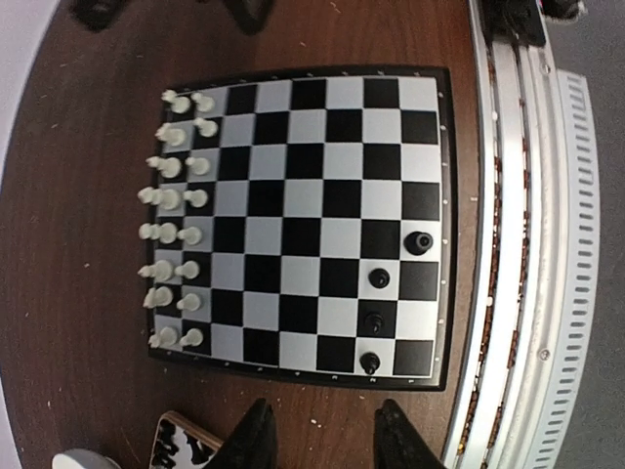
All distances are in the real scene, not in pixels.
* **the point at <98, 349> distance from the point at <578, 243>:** 52.4 cm
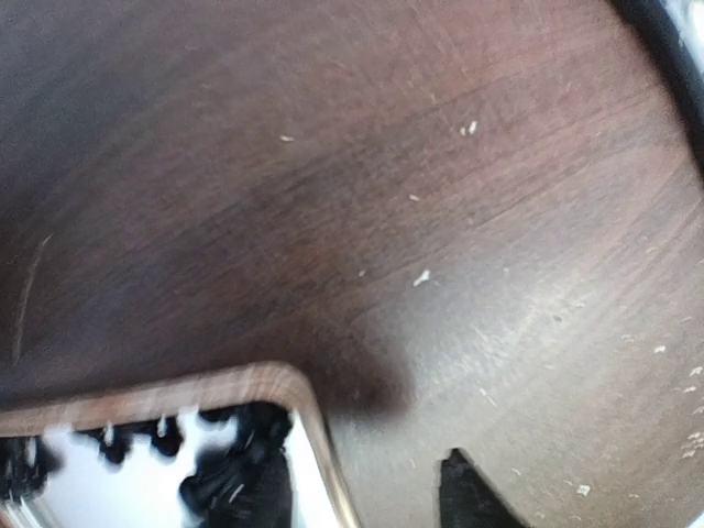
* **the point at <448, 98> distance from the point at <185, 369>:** 11.6 cm
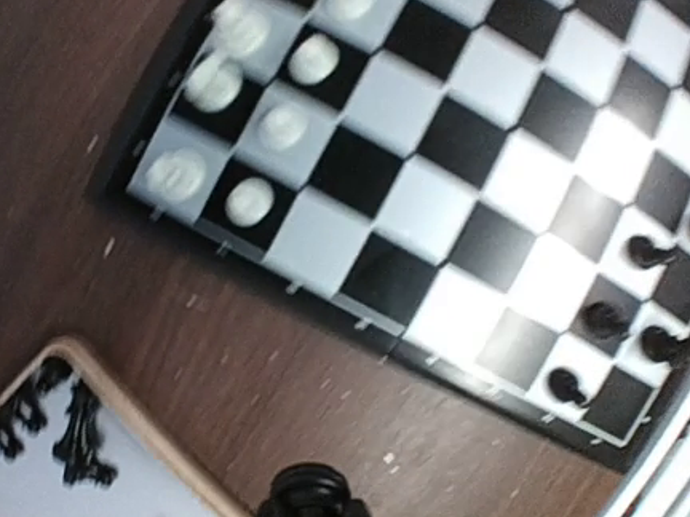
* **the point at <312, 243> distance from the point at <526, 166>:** 9.3 cm
